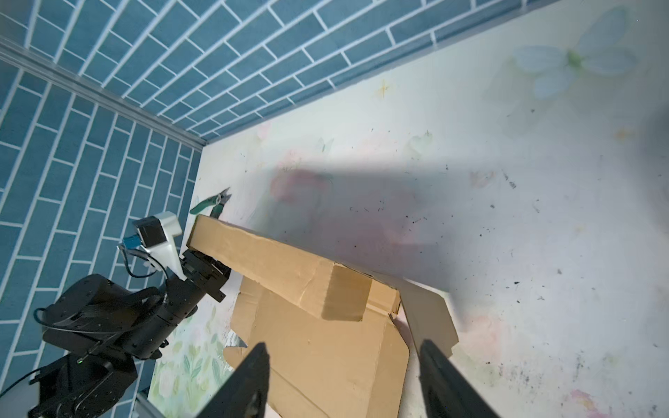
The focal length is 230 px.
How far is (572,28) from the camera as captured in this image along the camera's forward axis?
0.30 m

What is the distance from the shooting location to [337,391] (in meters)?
0.35

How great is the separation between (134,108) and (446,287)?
35.64 inches

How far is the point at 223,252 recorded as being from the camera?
31.0cm

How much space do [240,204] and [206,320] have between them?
275mm

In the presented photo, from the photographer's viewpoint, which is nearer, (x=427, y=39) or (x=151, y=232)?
(x=151, y=232)

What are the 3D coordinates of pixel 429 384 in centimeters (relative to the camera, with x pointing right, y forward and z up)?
(3.0, 8.1, -5.3)

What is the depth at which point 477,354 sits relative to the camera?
273 mm

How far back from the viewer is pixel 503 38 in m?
0.34

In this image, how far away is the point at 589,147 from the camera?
10.28 inches

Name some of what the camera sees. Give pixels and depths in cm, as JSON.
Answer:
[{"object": "long raised wall", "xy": [276, 263], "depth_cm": 24.9}]

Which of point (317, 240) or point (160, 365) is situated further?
point (160, 365)

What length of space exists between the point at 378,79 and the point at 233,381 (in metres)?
0.49

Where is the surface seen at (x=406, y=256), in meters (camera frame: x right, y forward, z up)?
(0.096, 0.343, -0.051)

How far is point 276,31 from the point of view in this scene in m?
0.42

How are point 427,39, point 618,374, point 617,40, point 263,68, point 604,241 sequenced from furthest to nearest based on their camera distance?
1. point 263,68
2. point 427,39
3. point 617,40
4. point 604,241
5. point 618,374

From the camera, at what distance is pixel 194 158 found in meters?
0.83

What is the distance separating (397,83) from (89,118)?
782 millimetres
